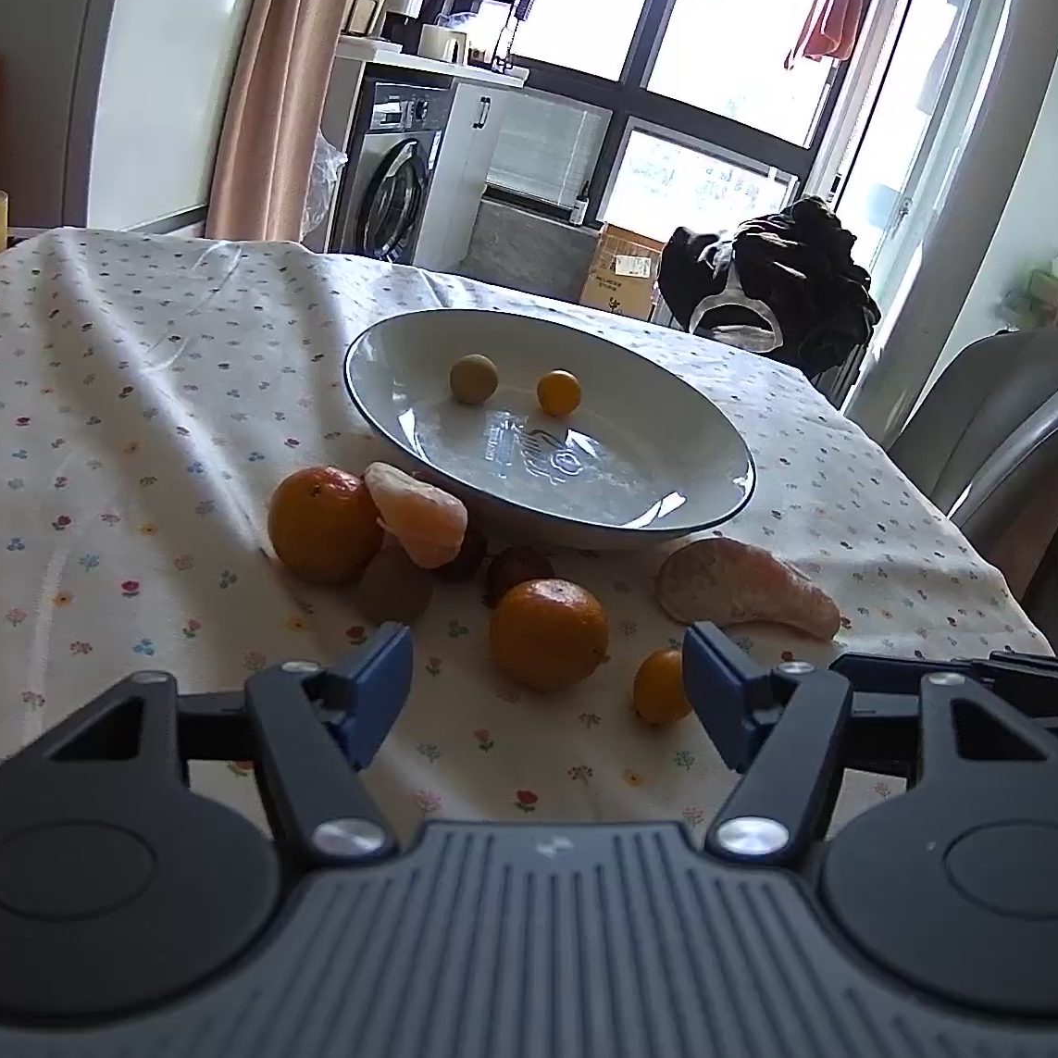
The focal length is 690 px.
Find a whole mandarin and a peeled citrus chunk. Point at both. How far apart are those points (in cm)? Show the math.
Whole mandarin: at (550, 635), depth ≈ 21.5 cm
Peeled citrus chunk: at (417, 515), depth ≈ 20.5 cm
Gap across the image ≈ 5.6 cm
Depth gap = 21.5 - 20.5 = 1.0 cm
Distance = sqrt(gap across the image^2 + depth gap^2) = sqrt(5.6^2 + 1.0^2) = 5.7 cm
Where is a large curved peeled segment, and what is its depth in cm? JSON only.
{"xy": [749, 589], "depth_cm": 29.1}
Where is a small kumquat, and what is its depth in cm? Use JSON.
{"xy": [663, 686], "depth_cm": 22.6}
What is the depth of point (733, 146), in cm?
254.3
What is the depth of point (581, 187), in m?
2.800
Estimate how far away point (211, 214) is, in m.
1.098
